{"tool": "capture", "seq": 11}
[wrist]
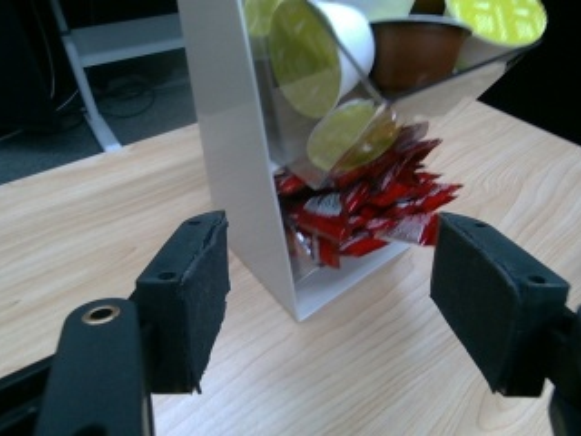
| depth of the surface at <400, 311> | 12.6 in |
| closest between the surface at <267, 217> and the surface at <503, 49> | The surface at <503, 49> |
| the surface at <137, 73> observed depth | 80.9 in |
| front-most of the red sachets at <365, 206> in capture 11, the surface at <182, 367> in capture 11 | The surface at <182, 367> in capture 11 |
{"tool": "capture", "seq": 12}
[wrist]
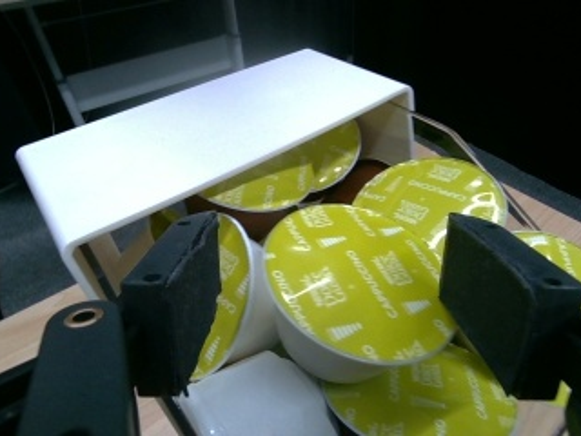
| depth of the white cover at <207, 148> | 5.2 in |
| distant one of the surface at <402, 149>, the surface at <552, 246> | The surface at <402, 149> |
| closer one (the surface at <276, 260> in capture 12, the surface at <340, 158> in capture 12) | The surface at <276, 260> in capture 12 |
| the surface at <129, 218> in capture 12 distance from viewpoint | 4.3 in |
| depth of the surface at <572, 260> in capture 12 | 5.0 in |
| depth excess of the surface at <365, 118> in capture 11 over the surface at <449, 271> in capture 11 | 2.9 in |
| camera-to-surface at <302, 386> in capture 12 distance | 4.1 in |
